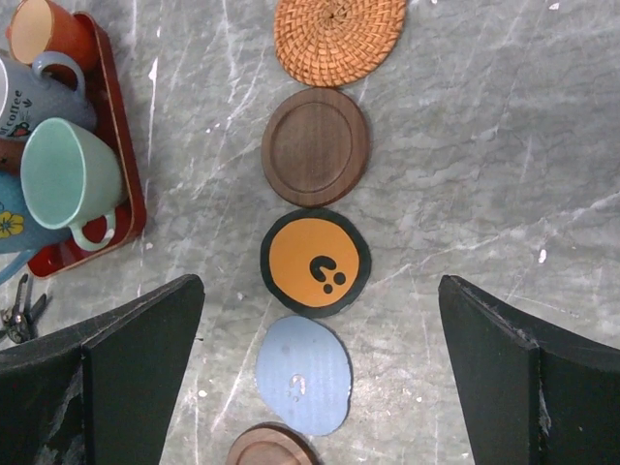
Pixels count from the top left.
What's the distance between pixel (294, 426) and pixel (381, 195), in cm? approximately 18.8 cm
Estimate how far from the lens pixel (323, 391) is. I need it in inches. approximately 12.3 in
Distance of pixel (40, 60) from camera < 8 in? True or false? false
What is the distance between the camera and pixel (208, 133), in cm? approximately 37.1 cm
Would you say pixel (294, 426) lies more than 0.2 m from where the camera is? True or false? true
